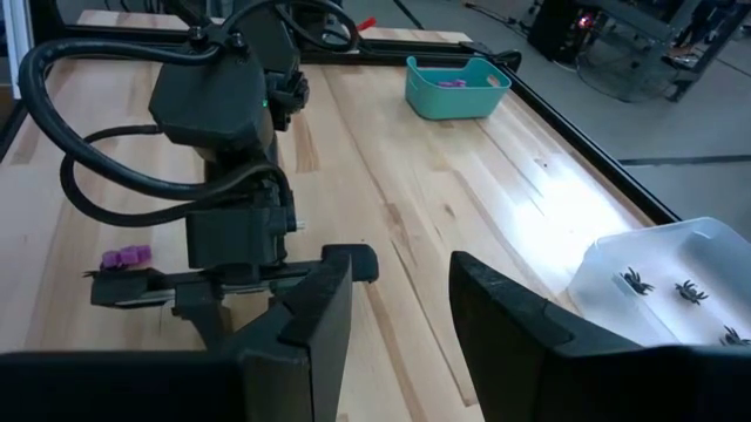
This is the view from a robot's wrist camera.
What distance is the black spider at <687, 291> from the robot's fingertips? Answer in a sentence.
The distance from the fingertips to the black spider at <687, 291> is 17.3 inches.

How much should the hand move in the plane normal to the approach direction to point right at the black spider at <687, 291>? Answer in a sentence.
To line the gripper up with the black spider at <687, 291> in its own frame, it should move 12.7 inches to the right and 6.5 inches down.

